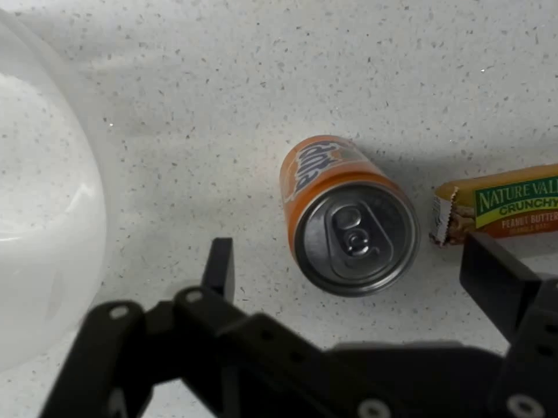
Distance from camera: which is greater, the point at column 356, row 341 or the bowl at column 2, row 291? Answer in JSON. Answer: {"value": "point at column 356, row 341"}
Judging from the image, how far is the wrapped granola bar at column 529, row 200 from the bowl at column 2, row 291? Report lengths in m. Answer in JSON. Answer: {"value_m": 0.332}
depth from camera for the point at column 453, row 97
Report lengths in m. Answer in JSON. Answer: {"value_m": 0.268}
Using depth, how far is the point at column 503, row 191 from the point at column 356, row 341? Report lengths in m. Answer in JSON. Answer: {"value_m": 0.147}
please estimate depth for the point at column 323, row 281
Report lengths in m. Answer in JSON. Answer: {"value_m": 0.187}
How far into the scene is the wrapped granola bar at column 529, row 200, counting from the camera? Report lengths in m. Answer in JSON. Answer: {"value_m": 0.271}
